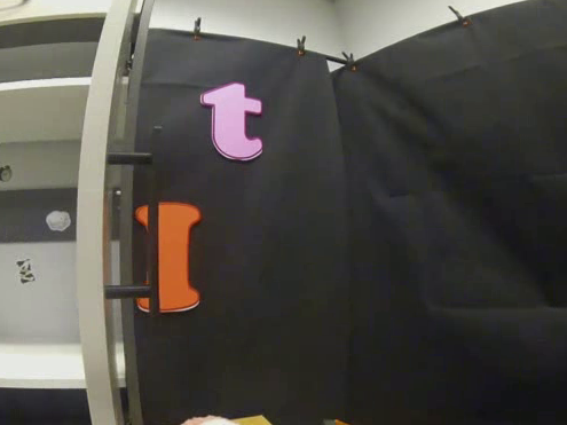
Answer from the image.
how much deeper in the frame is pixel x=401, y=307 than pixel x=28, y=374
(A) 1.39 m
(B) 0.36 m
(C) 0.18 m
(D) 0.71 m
D

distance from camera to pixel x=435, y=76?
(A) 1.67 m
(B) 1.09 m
B

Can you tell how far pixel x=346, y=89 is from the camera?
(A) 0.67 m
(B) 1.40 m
B

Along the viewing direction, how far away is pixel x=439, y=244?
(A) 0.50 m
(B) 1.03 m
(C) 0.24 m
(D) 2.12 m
B

